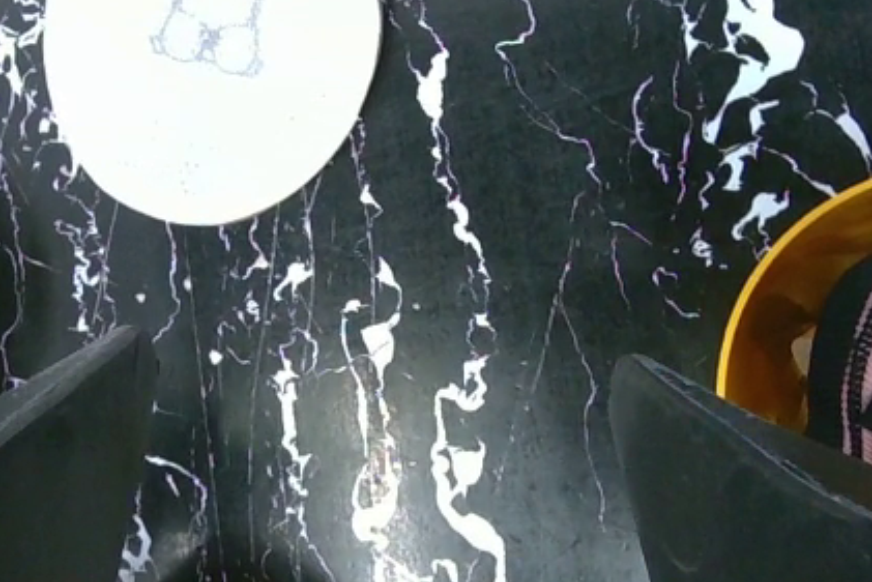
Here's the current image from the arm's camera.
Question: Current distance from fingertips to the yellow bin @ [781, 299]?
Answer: 11.1 cm.

